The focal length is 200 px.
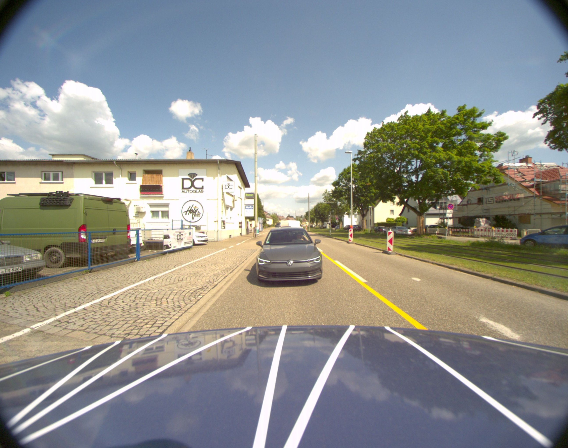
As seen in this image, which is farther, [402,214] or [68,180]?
[402,214]

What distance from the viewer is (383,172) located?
73.0 feet

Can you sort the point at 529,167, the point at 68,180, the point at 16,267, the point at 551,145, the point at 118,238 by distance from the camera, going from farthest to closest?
the point at 529,167, the point at 68,180, the point at 551,145, the point at 118,238, the point at 16,267

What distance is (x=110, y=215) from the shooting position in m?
7.75

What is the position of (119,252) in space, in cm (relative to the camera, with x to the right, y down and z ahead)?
(-589, 92, 708)

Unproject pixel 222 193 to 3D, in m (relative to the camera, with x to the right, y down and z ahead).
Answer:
(-5.72, -3.03, 18.19)

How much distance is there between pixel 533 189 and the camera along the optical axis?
78.6 feet

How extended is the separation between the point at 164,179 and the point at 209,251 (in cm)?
1017

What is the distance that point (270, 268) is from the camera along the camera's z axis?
4.74 meters

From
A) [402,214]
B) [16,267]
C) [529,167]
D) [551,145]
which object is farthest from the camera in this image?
[402,214]

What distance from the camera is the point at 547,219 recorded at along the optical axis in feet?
72.8

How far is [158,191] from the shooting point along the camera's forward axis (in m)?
17.7

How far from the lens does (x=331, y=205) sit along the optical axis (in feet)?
194

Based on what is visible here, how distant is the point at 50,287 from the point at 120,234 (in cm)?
327

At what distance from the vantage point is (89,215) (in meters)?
6.96

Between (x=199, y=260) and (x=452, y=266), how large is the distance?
33.8 ft

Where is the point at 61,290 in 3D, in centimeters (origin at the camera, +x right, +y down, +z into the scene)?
(-556, 160, 495)

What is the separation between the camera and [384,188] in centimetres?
2530

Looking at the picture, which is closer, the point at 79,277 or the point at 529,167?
the point at 79,277

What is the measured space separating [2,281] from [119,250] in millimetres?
2731

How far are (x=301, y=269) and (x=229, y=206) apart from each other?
56.3 feet

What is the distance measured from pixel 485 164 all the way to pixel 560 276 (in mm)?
16315

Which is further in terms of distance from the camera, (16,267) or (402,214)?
(402,214)
